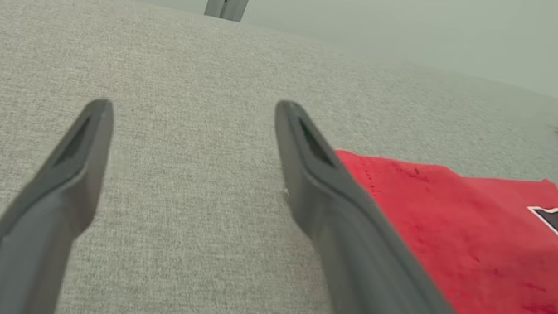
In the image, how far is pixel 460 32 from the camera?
0.945 meters

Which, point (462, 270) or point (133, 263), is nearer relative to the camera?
point (133, 263)

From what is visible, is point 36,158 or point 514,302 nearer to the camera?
point 36,158

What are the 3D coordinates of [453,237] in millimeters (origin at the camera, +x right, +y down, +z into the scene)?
(85, 38, 233)

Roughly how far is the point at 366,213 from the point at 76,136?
0.061 m

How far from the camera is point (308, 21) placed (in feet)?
2.655

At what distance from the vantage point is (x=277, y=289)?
0.220 meters

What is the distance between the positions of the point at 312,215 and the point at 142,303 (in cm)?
13.0

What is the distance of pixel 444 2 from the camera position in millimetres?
878

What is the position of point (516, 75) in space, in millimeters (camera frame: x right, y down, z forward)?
(564, -203, 1093)

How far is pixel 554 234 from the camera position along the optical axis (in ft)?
0.901

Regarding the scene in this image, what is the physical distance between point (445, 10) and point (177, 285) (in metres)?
0.877

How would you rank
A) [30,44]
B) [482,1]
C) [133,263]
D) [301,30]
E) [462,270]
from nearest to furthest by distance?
[133,263] → [462,270] → [30,44] → [301,30] → [482,1]

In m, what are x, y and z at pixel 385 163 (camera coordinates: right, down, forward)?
(0.056, 0.002, 0.242)

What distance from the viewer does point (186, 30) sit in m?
0.382

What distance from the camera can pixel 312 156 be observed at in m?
0.090

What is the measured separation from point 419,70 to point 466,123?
11.5 cm

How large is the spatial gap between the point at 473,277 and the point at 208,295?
0.129 meters

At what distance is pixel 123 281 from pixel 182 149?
93mm

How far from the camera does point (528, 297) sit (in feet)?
0.801

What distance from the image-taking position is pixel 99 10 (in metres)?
0.352

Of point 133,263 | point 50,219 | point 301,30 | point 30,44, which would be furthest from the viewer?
point 301,30

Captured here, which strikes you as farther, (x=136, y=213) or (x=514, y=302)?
(x=514, y=302)
